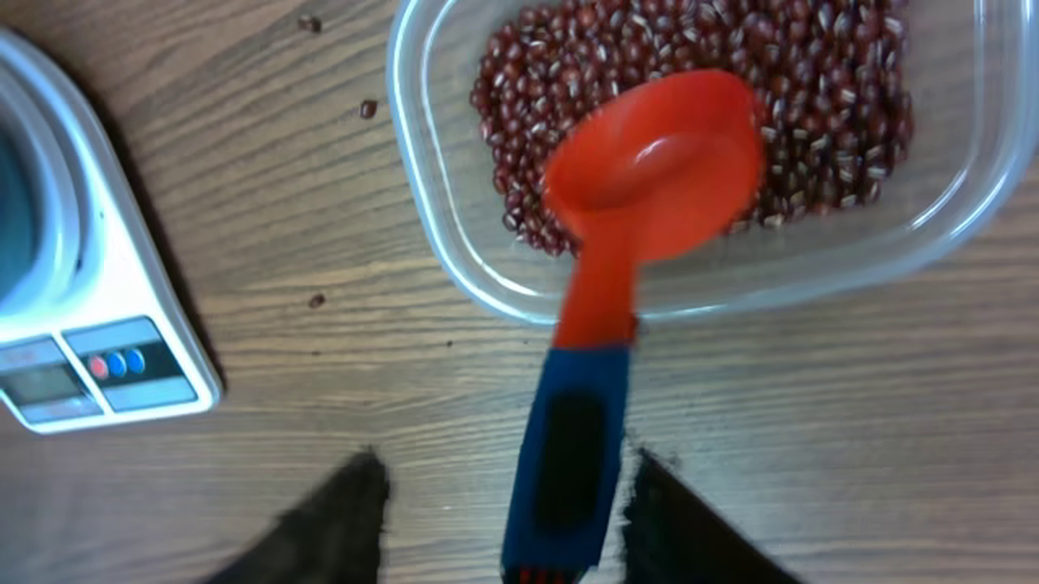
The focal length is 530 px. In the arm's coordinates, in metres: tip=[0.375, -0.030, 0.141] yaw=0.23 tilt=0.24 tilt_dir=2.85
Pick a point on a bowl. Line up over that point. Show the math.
Bowl: at (763, 268)
Where the gripper would land: (587, 269)
Offset right in the picture: about 0.057 m
Offset up in the picture: about 0.020 m
Picture right, in the arm's axes = (cos(yaw), sin(yaw)) = (cos(0.23), sin(0.23)) = (0.974, 0.228)
Picture up, in the arm's axes = (-sin(yaw), cos(yaw)) = (-0.228, 0.974)
Move = offset right * picture right + offset up * picture up = 0.057 * (0.974, 0.228) + 0.020 * (-0.228, 0.974) = (0.051, 0.032) m
Target = tip + move = (0.375, -0.030) + (0.051, 0.032) = (0.426, 0.002) m
Distance to move = sqrt(0.051^2 + 0.032^2) = 0.060 m
Lined up to begin with (within 0.02 m)? 0.060 >= 0.02, so no
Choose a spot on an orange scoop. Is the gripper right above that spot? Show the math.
Orange scoop: at (655, 169)
Where the gripper would land: (587, 269)
Offset right in the picture: about 0.023 m
Offset up in the picture: about 0.049 m
Picture right, in the arm's axes = (cos(yaw), sin(yaw)) = (cos(0.23), sin(0.23)) = (0.974, 0.228)
Picture up, in the arm's axes = (-sin(yaw), cos(yaw)) = (-0.228, 0.974)
Move = offset right * picture right + offset up * picture up = 0.023 * (0.974, 0.228) + 0.049 * (-0.228, 0.974) = (0.011, 0.053) m
Target = tip + move = (0.375, -0.030) + (0.011, 0.053) = (0.386, 0.023) m
Distance to move = sqrt(0.011^2 + 0.053^2) = 0.054 m
Lined up (within 0.02 m)? 0.054 >= 0.02, so no
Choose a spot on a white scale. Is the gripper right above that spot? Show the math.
White scale: at (106, 365)
Where the gripper would land: (587, 269)
Offset right in the picture: about -0.264 m
Offset up in the picture: about -0.069 m
Picture right, in the arm's axes = (cos(yaw), sin(yaw)) = (cos(0.23), sin(0.23)) = (0.974, 0.228)
Picture up, in the arm's axes = (-sin(yaw), cos(yaw)) = (-0.228, 0.974)
Move = offset right * picture right + offset up * picture up = -0.264 * (0.974, 0.228) + (-0.069) * (-0.228, 0.974) = (-0.241, -0.127) m
Target = tip + move = (0.375, -0.030) + (-0.241, -0.127) = (0.134, -0.157) m
Distance to move = sqrt((-0.241)^2 + (-0.127)^2) = 0.272 m
Lined up (within 0.02 m)? 0.272 >= 0.02, so no
